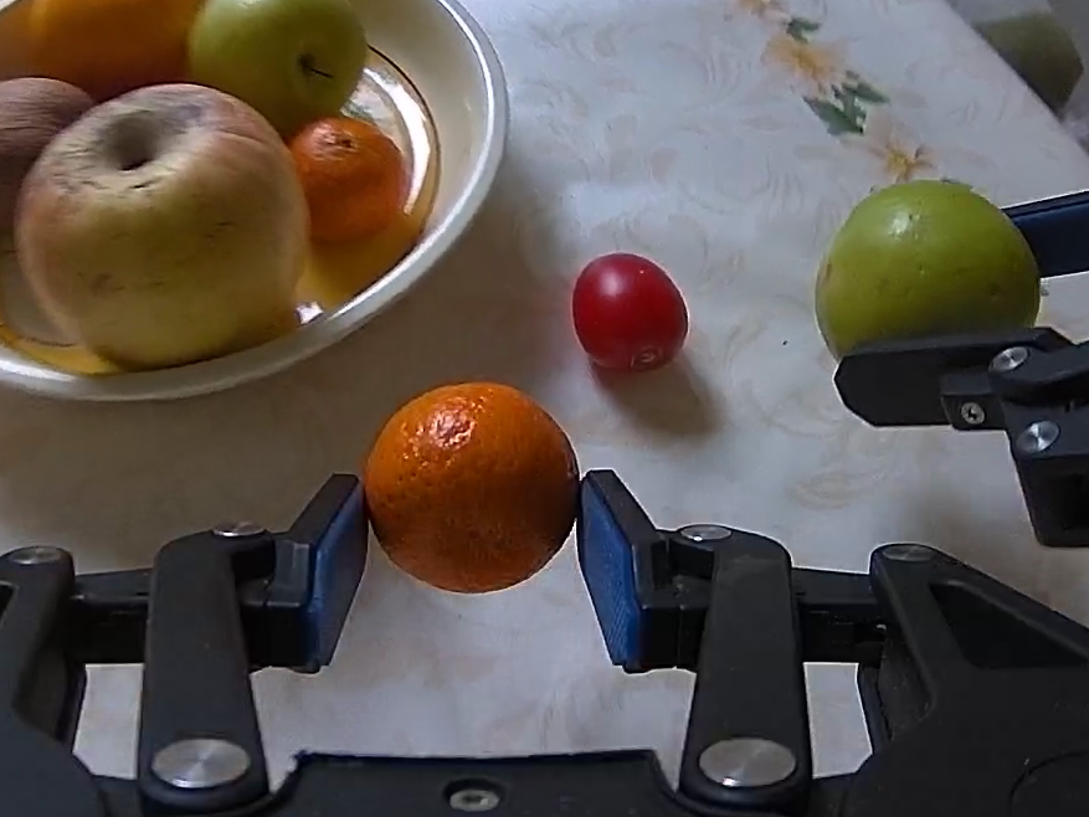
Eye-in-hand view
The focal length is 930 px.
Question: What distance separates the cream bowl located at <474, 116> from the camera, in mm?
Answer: About 269 millimetres from the camera.

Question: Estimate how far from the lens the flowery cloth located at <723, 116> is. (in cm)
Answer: I'd say 31.6 centimetres.

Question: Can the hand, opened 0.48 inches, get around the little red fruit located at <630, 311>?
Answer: no

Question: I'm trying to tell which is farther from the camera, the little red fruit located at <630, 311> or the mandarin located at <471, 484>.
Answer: the little red fruit

